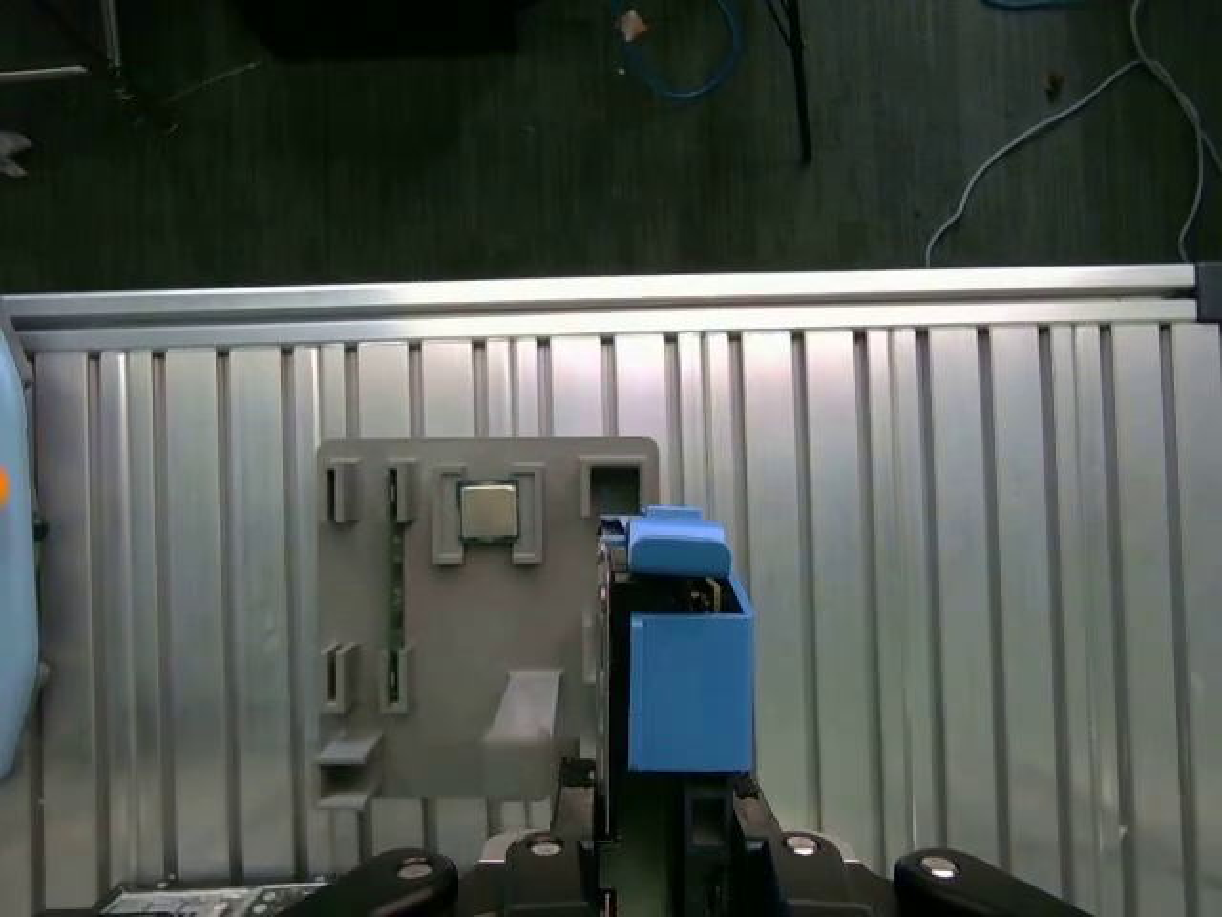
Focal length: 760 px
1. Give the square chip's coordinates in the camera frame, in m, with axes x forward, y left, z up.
(0.443, 0.070, -0.027)
